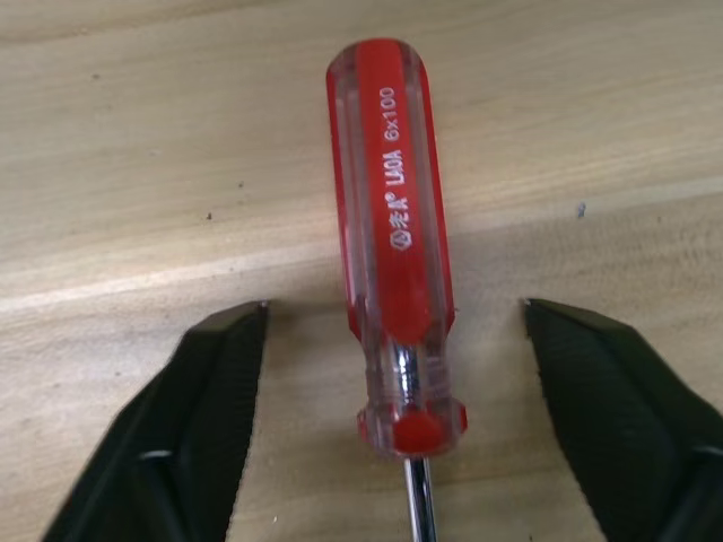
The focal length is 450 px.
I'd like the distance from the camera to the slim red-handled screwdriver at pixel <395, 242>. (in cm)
about 8.8cm

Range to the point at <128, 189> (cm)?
about 10.8cm

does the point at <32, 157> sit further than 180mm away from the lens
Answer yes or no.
no

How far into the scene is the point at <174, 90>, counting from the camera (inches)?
about 4.4in

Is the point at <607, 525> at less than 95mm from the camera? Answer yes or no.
yes

